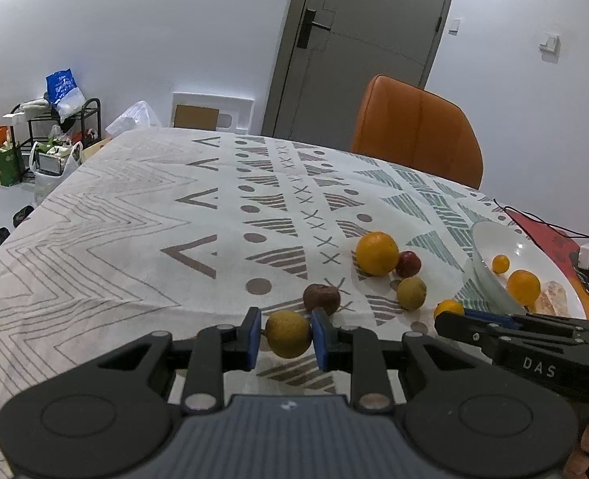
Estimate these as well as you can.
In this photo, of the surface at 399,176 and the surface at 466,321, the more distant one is the surface at 399,176.
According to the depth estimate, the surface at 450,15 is 1.207 m from the camera.
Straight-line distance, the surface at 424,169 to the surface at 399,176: 0.420 m.
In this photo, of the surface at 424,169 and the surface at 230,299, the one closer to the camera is the surface at 230,299.
